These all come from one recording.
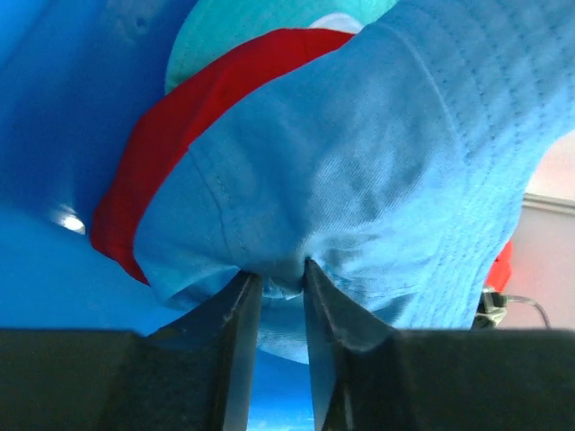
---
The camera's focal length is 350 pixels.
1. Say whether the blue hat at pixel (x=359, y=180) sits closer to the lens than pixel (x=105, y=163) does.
Yes.
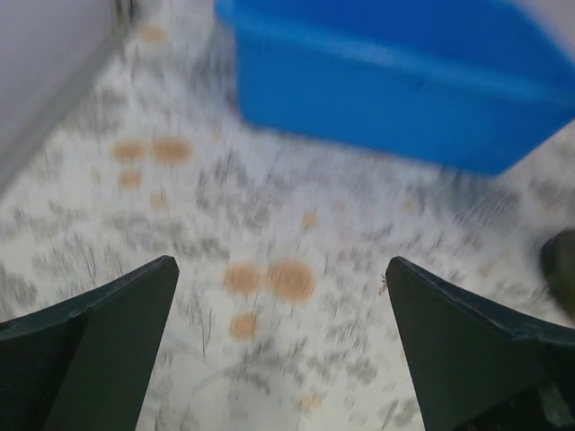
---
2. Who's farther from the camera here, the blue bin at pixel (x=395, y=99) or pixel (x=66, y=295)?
The blue bin at pixel (x=395, y=99).
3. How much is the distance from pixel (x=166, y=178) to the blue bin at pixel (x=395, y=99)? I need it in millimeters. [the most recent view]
About 232 mm.
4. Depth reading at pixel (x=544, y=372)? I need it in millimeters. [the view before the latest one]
About 31 mm.
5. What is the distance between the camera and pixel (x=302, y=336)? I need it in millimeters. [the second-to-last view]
About 164 mm.
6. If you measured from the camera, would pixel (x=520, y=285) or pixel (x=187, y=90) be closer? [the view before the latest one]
Pixel (x=187, y=90).
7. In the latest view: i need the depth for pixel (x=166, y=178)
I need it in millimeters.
About 330 mm.
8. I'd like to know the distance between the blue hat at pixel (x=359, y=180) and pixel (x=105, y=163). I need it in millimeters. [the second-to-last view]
About 150 mm.
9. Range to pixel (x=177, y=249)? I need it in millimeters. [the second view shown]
About 285 mm.
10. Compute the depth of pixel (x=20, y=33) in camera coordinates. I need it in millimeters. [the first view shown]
About 150 mm.
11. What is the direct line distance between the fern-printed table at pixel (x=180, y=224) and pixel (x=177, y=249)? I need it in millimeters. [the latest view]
About 25 mm.
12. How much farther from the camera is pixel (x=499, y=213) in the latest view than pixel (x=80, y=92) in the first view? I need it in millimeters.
216 mm.
